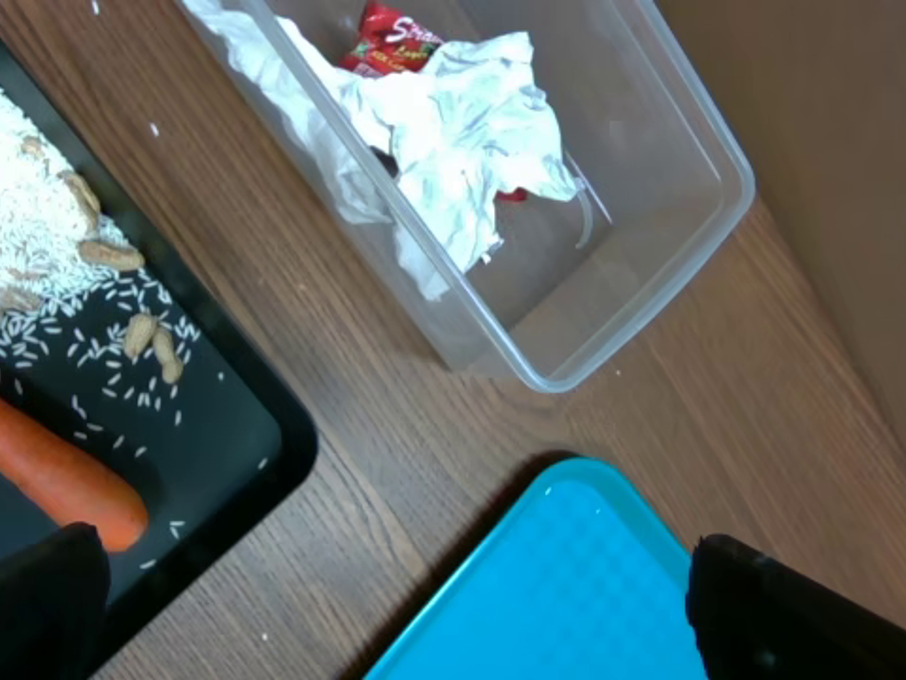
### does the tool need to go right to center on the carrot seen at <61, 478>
No.

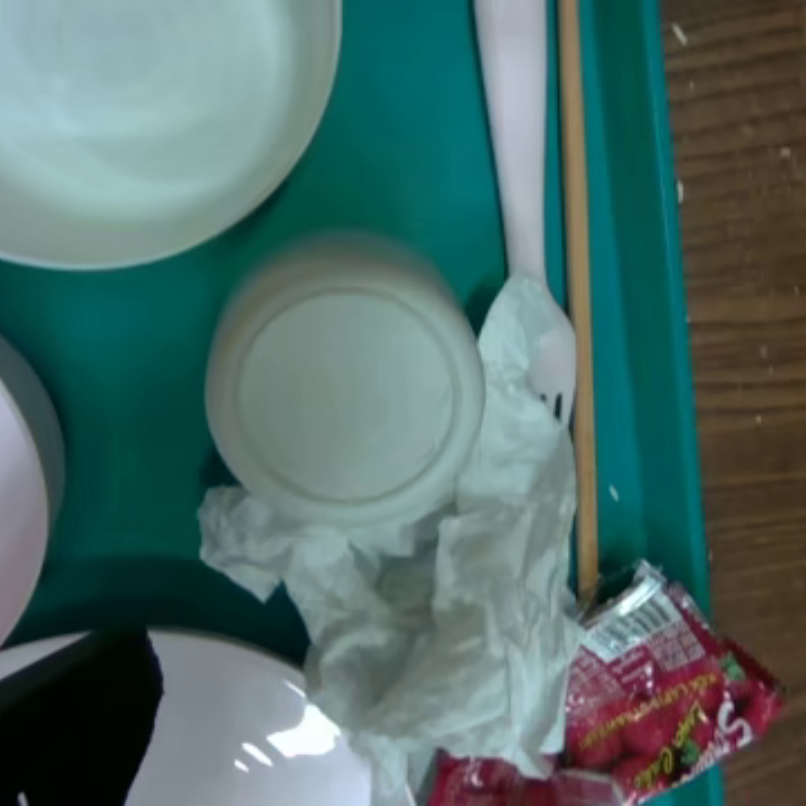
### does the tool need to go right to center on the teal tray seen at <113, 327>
No.

